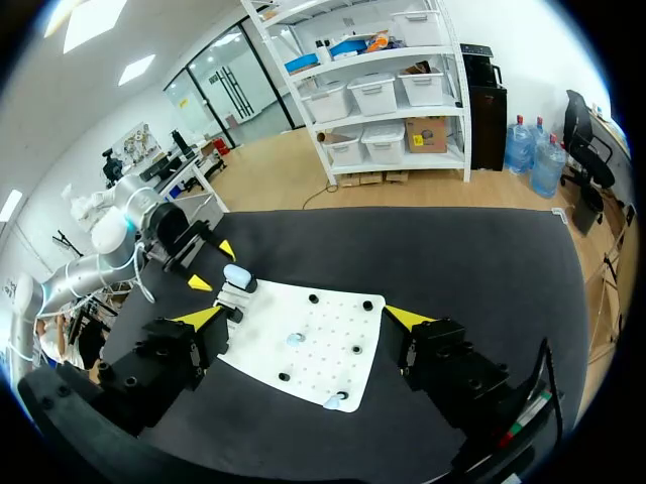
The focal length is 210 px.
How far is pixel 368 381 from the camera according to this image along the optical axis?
202 millimetres

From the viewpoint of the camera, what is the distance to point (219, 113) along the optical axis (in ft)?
11.799

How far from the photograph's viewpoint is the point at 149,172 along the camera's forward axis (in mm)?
1670

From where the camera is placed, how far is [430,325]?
0.072 meters

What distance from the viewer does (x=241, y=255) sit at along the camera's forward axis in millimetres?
448

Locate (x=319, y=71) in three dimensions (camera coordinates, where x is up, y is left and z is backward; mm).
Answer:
(1060, -57, -1074)

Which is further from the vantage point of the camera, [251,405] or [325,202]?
[325,202]

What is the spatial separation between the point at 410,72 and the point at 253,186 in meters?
2.049

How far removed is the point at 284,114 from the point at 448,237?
3.741 meters

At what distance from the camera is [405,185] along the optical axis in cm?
150.8

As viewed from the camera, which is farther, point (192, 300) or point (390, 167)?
point (390, 167)

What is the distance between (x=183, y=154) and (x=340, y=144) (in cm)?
290.3

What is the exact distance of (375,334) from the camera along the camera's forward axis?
0.236m

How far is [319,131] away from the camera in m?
1.471

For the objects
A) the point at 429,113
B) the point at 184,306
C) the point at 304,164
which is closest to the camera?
the point at 184,306

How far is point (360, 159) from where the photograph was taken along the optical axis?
1.582 meters

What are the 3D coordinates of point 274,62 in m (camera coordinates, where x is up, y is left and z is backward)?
(2.773, 0.583, -2.533)

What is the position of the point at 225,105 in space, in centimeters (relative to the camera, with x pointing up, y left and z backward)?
(257.9, 167.9, -341.0)

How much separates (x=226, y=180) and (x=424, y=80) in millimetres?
2874

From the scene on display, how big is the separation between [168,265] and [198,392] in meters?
0.234

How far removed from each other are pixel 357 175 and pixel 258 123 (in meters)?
2.818

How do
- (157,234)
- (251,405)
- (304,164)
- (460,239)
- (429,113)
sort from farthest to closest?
(304,164) > (429,113) > (157,234) > (460,239) > (251,405)
